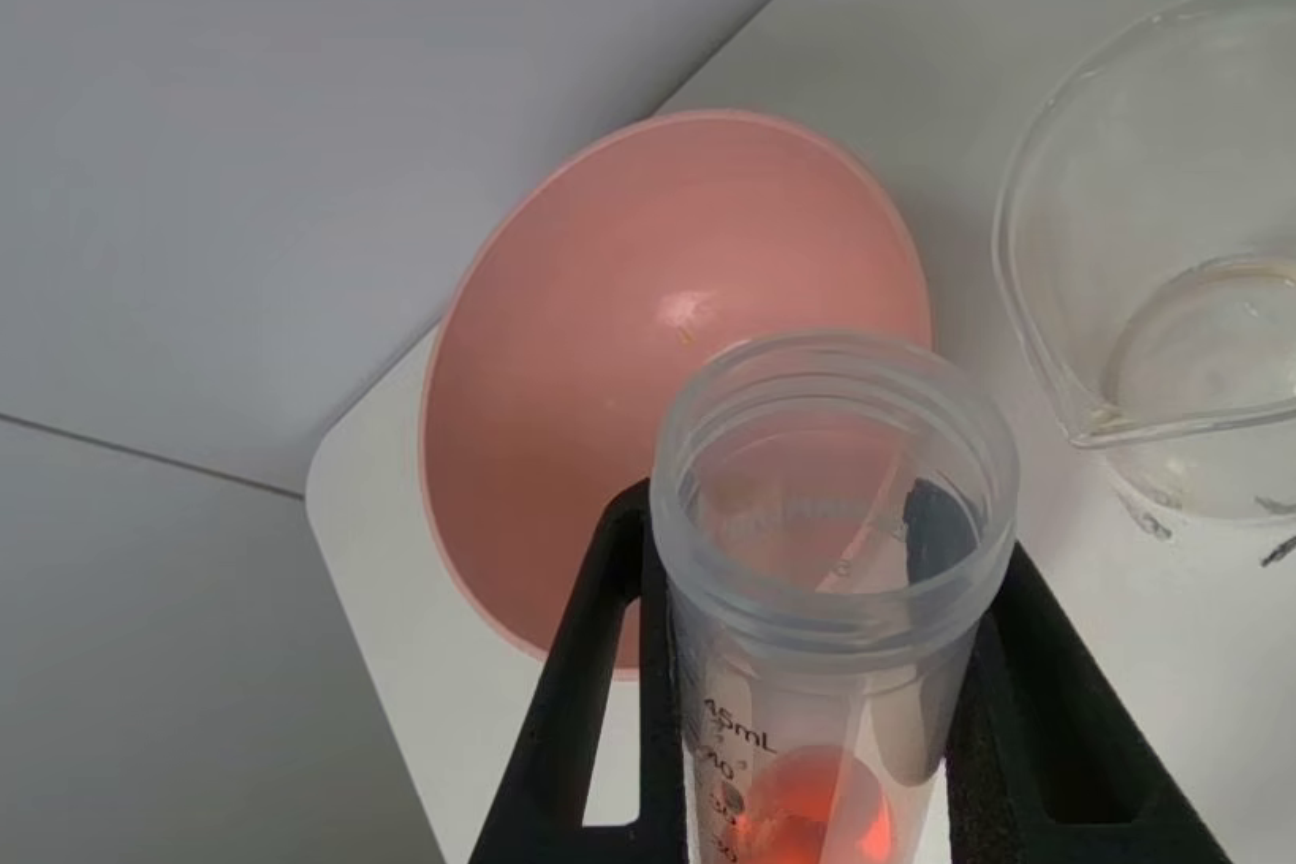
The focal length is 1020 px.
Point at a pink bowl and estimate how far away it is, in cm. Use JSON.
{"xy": [708, 236], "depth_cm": 30.2}
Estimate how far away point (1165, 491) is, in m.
0.27
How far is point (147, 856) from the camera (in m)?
0.65
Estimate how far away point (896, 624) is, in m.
0.09
